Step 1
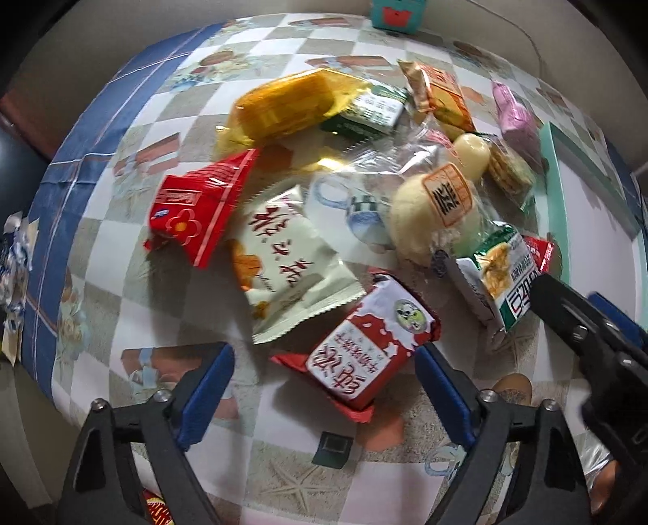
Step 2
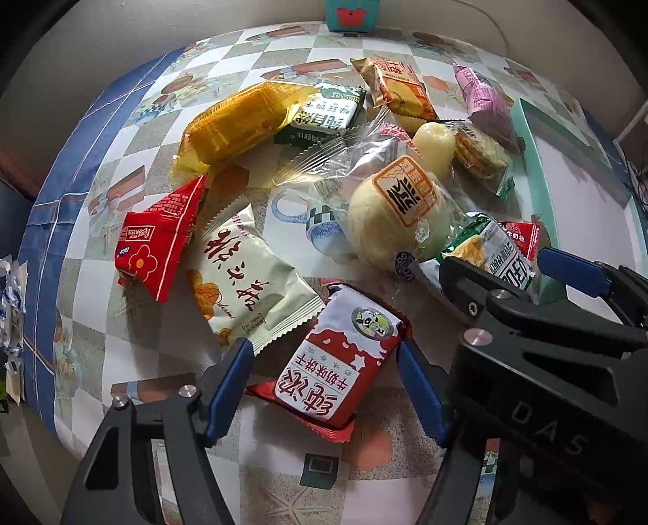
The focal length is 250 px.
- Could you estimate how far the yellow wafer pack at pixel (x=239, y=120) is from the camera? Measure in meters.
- 0.136 meters
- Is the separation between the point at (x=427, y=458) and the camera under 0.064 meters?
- nope
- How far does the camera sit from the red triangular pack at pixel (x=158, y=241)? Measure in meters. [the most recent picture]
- 0.112 meters
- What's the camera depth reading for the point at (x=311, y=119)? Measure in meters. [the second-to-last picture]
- 0.149 meters
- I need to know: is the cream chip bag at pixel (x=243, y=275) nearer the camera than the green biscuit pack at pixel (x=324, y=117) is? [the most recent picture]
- yep
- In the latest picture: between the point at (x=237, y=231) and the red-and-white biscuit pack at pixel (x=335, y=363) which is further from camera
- the point at (x=237, y=231)
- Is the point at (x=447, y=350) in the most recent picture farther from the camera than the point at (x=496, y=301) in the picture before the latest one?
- yep
